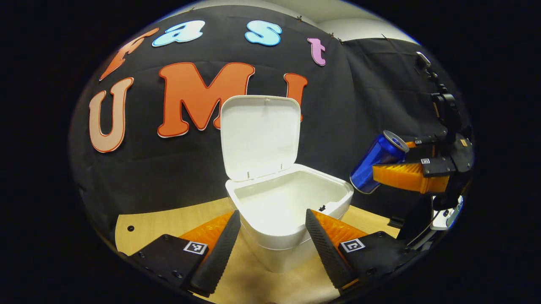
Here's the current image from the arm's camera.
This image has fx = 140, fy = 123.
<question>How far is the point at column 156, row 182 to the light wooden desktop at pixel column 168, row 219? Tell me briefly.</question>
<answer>It's about 7.9 inches.</answer>
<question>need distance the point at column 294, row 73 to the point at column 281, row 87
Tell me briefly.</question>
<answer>Somewhere around 4.7 inches.</answer>
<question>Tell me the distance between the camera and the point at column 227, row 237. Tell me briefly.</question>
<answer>Looks like 3.5 inches.</answer>
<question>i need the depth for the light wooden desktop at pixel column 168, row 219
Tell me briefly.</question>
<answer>It's roughly 15.6 inches from the lens.</answer>
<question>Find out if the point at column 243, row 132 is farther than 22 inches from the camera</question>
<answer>no</answer>
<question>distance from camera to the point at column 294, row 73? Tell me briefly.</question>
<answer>That's 20.7 inches.</answer>
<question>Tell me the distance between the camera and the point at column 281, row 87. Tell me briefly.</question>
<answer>The point at column 281, row 87 sits about 20.9 inches away.</answer>
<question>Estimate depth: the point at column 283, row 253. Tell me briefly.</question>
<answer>It's roughly 6.1 inches from the lens.</answer>
